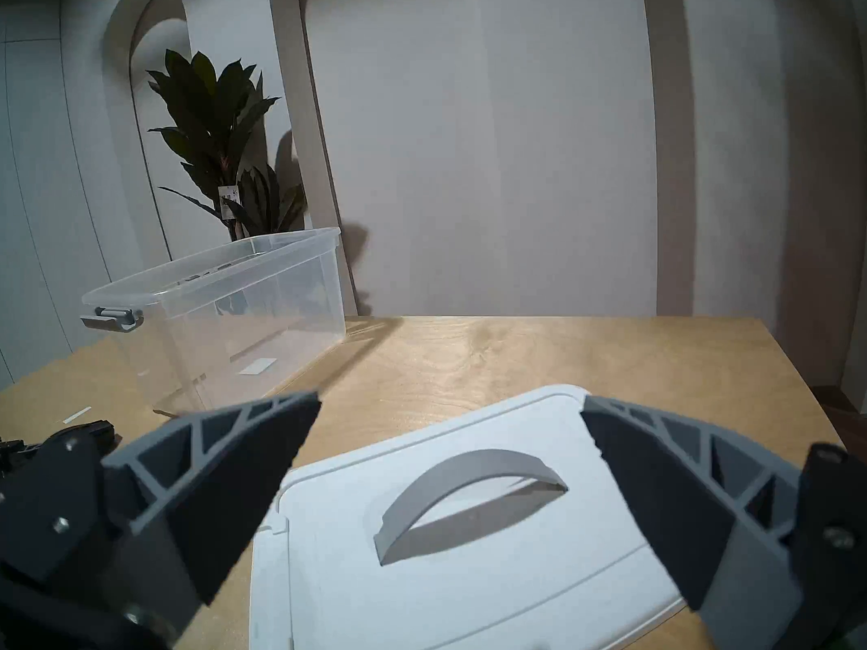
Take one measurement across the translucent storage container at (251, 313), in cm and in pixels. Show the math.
Actual span: about 26.8 cm
Edge pixels: (127, 357), (341, 289)
Span in pixels = sqrt((341 - 127)^2 + (357 - 289)^2) = 225 px
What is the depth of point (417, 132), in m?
1.54
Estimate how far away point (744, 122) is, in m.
1.18
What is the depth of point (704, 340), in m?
0.42
